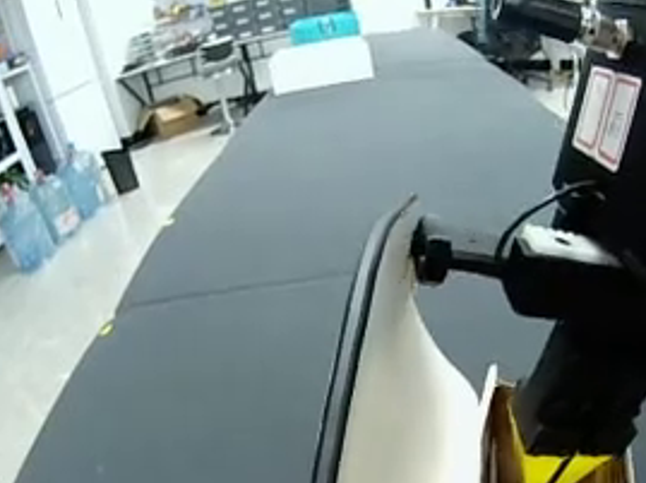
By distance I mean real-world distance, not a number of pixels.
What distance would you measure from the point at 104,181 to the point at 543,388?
4.259 meters

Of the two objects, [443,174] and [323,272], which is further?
[443,174]

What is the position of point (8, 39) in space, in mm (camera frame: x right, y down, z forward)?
(-2893, -2061, 3878)

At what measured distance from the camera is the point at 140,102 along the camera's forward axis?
5484 mm

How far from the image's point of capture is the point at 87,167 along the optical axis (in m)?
3.623

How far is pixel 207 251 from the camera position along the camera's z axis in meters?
0.674

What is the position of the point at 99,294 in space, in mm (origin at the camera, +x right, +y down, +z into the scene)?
(-1197, 246, 2542)

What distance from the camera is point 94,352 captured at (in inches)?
20.41

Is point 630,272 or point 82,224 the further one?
point 82,224

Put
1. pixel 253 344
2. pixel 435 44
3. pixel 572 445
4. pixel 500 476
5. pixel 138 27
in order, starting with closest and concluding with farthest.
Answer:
pixel 572 445, pixel 500 476, pixel 253 344, pixel 435 44, pixel 138 27

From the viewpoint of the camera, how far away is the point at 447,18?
193.00 inches

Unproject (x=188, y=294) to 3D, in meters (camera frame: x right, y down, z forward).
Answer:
(-0.158, 0.059, 0.581)

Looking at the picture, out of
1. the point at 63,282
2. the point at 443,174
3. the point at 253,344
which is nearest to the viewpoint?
the point at 253,344

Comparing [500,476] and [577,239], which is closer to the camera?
[577,239]

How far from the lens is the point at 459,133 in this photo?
90.3 centimetres

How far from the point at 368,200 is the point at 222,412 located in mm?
396

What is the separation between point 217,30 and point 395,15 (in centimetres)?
194.1

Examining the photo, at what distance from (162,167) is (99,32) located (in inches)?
77.43

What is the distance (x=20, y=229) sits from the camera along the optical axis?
2955 millimetres

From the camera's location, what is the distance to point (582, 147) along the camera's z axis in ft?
0.434

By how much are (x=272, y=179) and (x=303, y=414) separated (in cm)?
55.1

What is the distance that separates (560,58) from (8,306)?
5218 mm

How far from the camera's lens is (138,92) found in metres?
5.457
